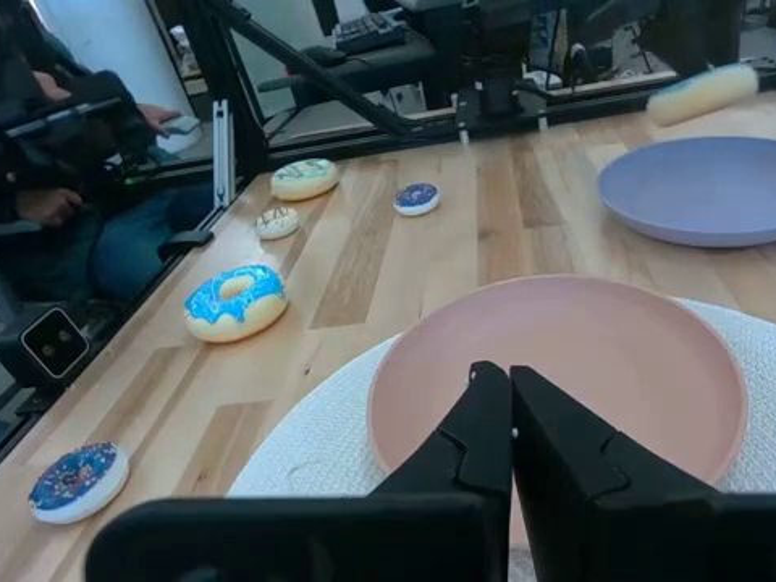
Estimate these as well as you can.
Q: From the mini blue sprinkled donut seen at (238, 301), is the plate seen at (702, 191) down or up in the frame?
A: Up
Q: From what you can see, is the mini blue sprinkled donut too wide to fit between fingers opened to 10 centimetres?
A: No
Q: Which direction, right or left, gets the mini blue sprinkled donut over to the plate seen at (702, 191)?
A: Right
